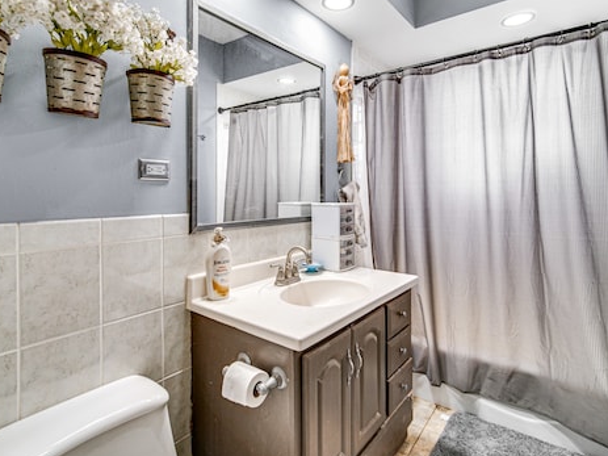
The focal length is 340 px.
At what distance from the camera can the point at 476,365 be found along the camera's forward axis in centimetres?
197

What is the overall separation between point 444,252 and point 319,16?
1.52 m

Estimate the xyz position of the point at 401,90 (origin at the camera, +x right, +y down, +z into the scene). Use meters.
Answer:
(0.60, -0.86, 2.07)

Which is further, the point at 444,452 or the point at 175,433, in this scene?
the point at 444,452

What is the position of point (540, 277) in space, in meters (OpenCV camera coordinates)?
(1.22, 0.25, 1.77)

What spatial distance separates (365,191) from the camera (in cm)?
222

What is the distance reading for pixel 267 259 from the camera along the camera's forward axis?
64.8 inches

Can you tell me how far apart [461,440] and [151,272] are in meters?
1.76

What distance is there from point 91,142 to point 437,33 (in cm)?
195

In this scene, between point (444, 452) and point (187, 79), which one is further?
point (444, 452)

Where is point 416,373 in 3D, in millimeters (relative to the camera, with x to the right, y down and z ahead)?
(701, 903, 2146)

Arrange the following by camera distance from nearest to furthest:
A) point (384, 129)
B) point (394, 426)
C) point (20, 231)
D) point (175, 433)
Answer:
1. point (20, 231)
2. point (175, 433)
3. point (394, 426)
4. point (384, 129)

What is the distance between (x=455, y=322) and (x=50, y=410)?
75.1 inches

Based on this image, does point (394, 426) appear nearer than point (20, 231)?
No

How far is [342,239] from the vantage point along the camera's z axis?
1.79 meters

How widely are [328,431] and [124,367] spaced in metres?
0.71

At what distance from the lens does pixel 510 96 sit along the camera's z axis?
179cm

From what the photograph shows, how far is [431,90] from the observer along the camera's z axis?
78.0 inches

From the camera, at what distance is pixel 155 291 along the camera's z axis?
1.19 meters

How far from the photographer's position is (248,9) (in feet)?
4.81

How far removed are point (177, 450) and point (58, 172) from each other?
3.49ft

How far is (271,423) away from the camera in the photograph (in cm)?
108

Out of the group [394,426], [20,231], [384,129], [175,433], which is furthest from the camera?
[384,129]
